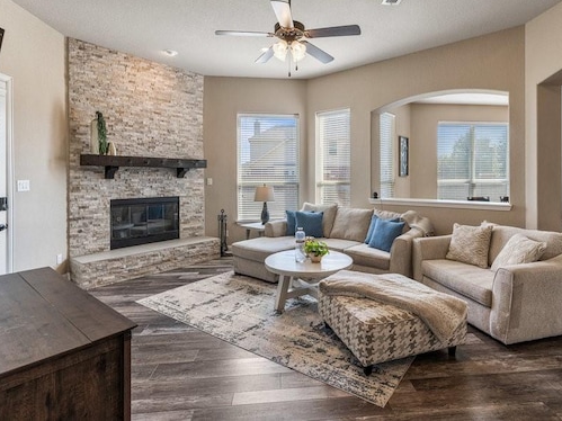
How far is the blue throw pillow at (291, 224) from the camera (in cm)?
517.6
